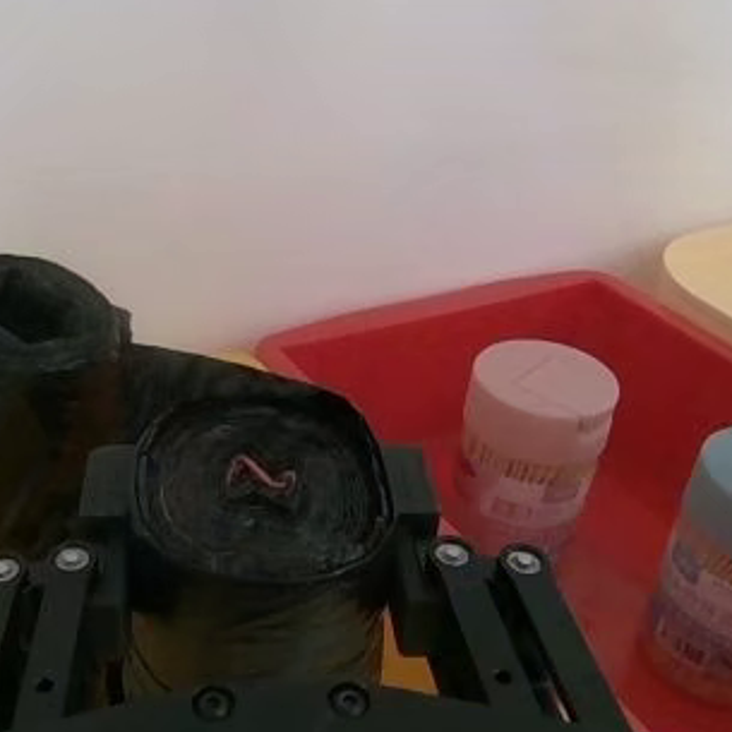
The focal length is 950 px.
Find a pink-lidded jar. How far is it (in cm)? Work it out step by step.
Location: (543, 399)
Edge pixels: (463, 434), (597, 463)
Apparent size = √((597 − 463)² + (463 − 434)²) = 137 px
Physical size ≈ 4.8 cm
Distance = focal length × physical size ÷ apparent size = 950 × 4.8 ÷ 137 = 33.3 cm
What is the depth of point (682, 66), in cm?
41.9
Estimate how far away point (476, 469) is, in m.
0.352
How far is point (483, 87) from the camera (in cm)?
37.4
